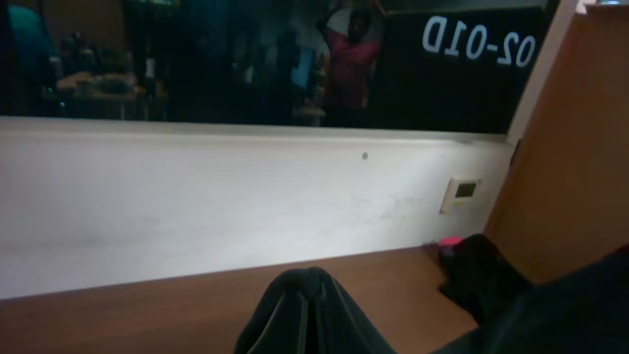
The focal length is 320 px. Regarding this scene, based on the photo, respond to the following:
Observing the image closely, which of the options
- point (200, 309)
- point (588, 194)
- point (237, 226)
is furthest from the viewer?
point (588, 194)

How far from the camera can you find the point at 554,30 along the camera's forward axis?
94.4 centimetres

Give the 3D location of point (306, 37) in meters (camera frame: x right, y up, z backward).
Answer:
(-0.022, 0.326, -0.742)

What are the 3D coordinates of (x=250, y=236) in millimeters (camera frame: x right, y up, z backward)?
(-171, -153, -834)

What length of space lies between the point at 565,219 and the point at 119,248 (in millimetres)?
1214

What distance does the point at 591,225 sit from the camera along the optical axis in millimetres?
881

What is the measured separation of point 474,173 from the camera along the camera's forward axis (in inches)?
41.33

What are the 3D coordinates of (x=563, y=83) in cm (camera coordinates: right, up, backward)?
(74.7, 28.5, -95.1)

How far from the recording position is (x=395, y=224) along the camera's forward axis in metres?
1.02

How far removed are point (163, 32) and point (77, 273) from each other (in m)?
0.56

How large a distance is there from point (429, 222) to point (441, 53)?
533mm

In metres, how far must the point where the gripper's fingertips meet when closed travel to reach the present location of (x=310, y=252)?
0.86

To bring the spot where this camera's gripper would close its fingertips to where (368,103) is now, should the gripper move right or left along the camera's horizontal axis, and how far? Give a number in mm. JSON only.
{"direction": "right", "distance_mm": 145}

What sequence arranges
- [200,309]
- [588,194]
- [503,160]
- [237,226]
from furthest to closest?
[503,160] → [588,194] → [237,226] → [200,309]

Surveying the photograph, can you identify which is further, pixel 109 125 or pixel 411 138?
pixel 411 138

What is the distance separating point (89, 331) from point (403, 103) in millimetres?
921

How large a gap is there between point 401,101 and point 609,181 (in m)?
0.59

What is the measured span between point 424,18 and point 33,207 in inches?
38.85

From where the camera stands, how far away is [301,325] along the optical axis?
6.4 cm

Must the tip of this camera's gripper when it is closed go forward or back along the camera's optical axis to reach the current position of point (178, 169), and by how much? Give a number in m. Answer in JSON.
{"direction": "forward", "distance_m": 0.600}

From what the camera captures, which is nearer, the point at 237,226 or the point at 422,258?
the point at 237,226

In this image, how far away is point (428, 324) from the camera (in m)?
0.79

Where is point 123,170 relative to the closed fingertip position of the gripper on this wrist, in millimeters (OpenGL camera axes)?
(-397, 49, -561)

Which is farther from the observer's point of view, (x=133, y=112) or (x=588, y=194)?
(x=588, y=194)

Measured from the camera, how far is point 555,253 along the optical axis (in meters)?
0.97

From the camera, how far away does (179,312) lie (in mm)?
712

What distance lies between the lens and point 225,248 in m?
0.82
